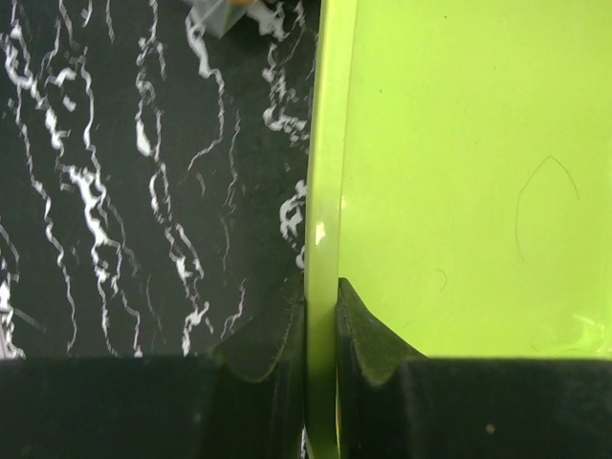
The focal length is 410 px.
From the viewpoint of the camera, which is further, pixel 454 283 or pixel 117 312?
pixel 117 312

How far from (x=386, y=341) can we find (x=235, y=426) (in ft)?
0.167

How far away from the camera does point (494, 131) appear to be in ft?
0.587

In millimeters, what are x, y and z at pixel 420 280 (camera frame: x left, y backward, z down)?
(-54, -194, 24)

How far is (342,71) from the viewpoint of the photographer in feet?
0.369

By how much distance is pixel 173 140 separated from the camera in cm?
31.2

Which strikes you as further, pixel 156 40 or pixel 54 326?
pixel 54 326

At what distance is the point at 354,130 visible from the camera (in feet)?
0.544

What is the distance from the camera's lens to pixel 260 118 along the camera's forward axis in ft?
0.992

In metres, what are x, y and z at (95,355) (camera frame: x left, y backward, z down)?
(0.166, -0.332, 0.099)

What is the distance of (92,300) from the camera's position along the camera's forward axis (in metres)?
0.329

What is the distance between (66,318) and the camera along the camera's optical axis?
33.3 centimetres

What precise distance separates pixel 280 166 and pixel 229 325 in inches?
4.93

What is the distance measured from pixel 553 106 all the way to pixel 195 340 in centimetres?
27.8

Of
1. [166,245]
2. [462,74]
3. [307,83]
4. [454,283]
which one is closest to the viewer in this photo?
[462,74]

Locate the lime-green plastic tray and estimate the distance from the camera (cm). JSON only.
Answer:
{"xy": [502, 191], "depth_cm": 18.8}

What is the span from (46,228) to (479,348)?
323 mm

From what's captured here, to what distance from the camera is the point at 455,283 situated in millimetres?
198
